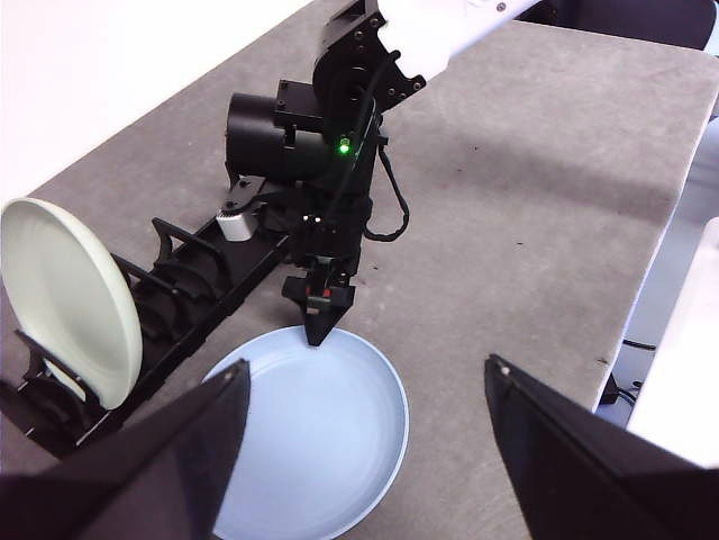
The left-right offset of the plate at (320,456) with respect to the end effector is 4.0 cm to the left.
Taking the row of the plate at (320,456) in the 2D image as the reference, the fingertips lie above it.
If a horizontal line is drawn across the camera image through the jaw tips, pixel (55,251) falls above it.
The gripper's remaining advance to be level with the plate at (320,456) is 23.8 cm.
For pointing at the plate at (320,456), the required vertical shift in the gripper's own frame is down.
